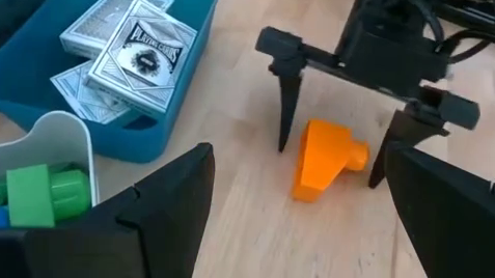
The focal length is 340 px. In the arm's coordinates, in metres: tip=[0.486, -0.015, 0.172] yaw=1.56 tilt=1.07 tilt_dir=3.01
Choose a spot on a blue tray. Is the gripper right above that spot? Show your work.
Blue tray: pixel (14, 86)
Going straight down, the gripper lands at: (230, 275)
Offset right in the picture ≈ -0.174 m
Offset up in the picture ≈ 0.105 m
Picture right, in the arm's axes = (cos(yaw), sin(yaw)) = (cos(1.56), sin(1.56)) = (0.011, 1.000)
Picture up, in the arm's axes = (-sin(yaw), cos(yaw)) = (-1.000, 0.011)
Move = offset right × picture right + offset up × picture up = -0.174 × (0.011, 1.000) + 0.105 × (-1.000, 0.011) = (-0.107, -0.173) m
New position = tip + move = (0.486, -0.015) + (-0.107, -0.173) = (0.379, -0.188) m
Distance to move = √((-0.107)² + (-0.173)²) = 0.203 m
Lined up (within 0.02 m)? 0.203 ≥ 0.02, so no
